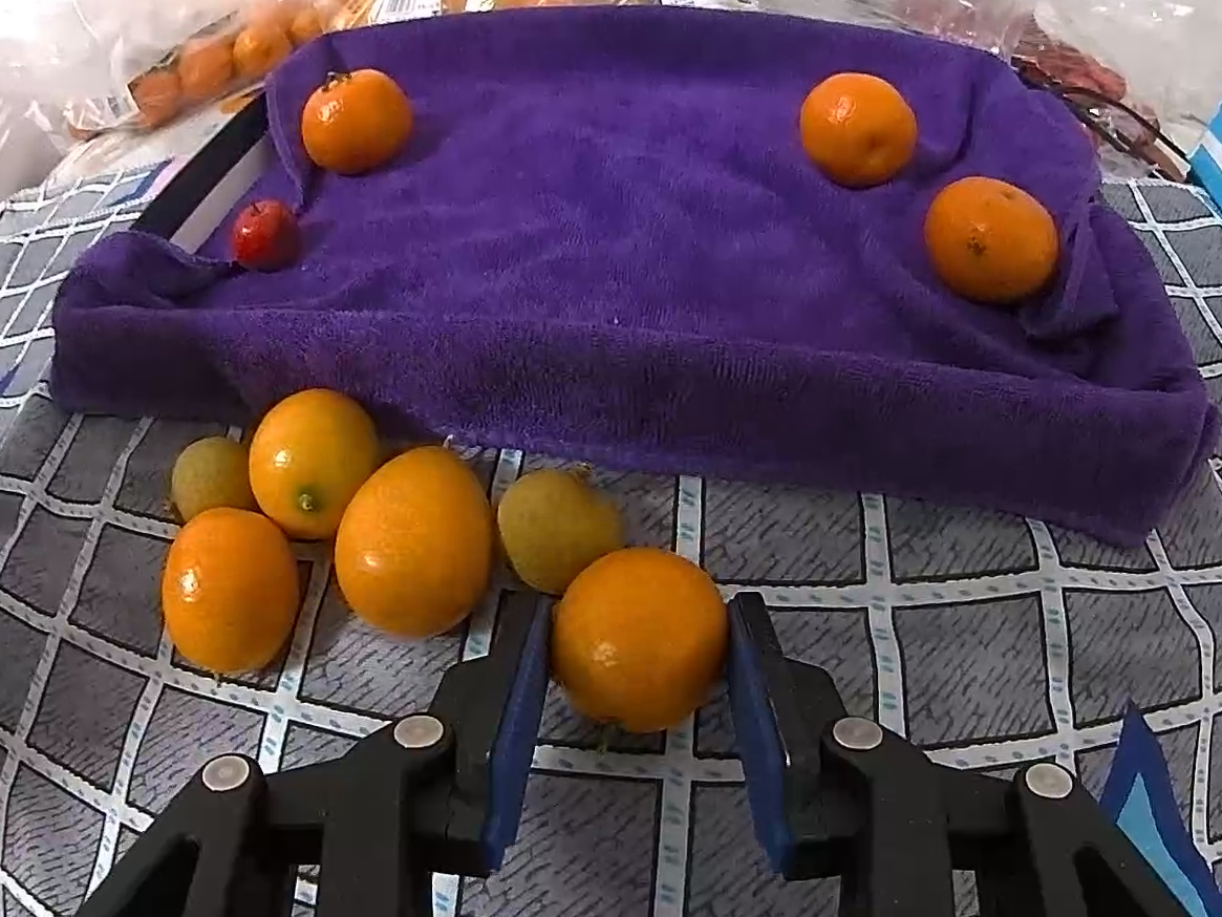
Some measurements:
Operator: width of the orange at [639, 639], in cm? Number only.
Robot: 2.9
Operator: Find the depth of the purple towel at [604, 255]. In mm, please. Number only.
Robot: 182
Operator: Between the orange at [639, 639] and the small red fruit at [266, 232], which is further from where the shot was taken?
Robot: small red fruit
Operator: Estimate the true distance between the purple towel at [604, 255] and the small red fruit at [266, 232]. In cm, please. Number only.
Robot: 11.4
